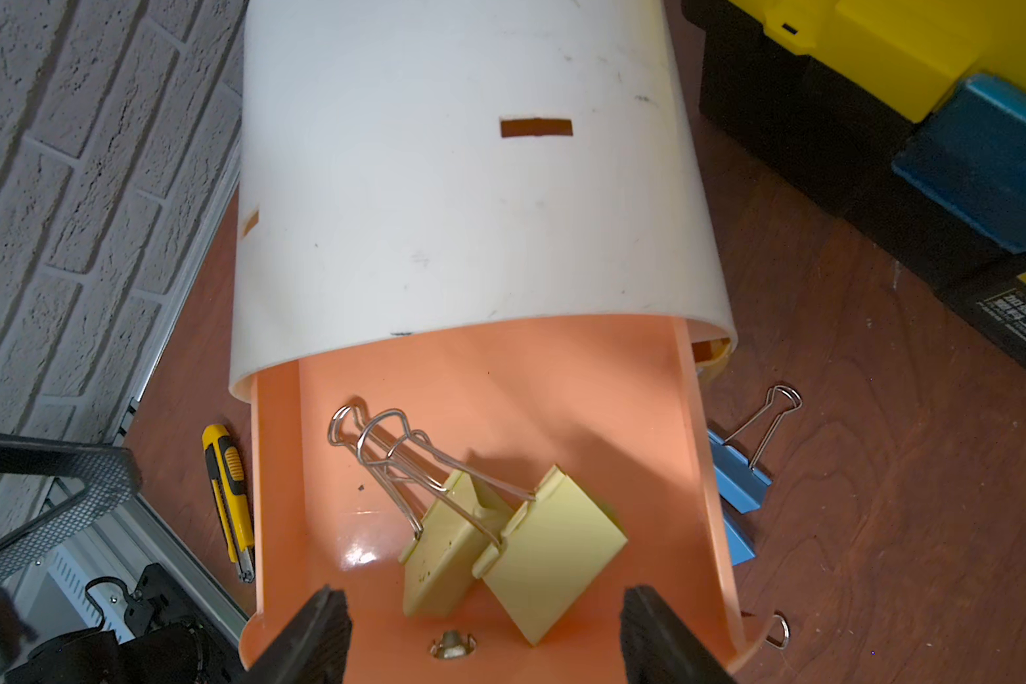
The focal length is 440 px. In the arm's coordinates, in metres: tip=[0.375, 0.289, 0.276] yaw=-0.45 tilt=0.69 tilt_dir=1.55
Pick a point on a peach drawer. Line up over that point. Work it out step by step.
Peach drawer: pixel (490, 399)
Going straight down, the gripper lands at: (551, 547)
Offset right in the image ≈ -0.028 m
Offset up in the image ≈ 0.051 m
Image right, in the arm's axes = (cos(yaw), sin(yaw)) = (cos(-0.45), sin(-0.45)) = (0.900, -0.435)
Image up, in the arm's axes = (-sin(yaw), cos(yaw)) = (0.435, 0.900)
Move = offset right · image right + offset up · image up = -0.028 · (0.900, -0.435) + 0.051 · (0.435, 0.900) = (-0.003, 0.058) m
Target = tip + move = (0.375, 0.289) + (-0.003, 0.058) = (0.372, 0.347) m
Distance to move = √((-0.003)² + 0.058²) = 0.058 m
Lined up already (within 0.02 m)? 0.058 ≥ 0.02, so no
